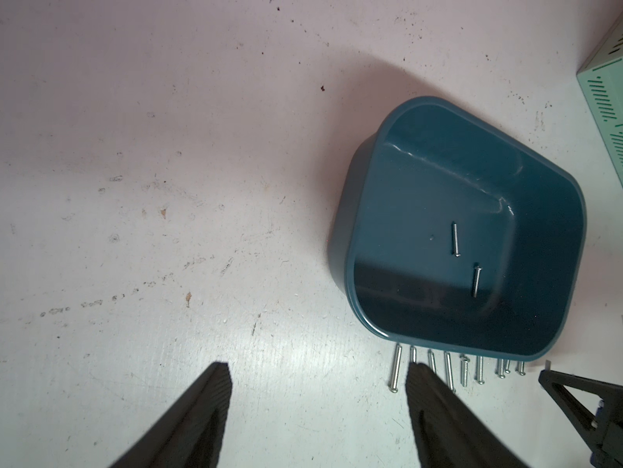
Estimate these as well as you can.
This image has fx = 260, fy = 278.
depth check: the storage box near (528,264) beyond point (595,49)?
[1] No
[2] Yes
[1] No
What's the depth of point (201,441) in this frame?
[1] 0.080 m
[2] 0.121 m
[1] 0.080 m
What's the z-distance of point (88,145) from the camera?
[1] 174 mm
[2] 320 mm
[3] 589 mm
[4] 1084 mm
[1] 174 mm
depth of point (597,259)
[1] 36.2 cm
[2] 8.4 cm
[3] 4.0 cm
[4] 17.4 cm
[1] 36.2 cm
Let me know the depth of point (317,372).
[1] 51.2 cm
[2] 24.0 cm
[2] 24.0 cm
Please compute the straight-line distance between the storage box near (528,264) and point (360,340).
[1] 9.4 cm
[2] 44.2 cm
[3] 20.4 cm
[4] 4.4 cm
[3] 20.4 cm
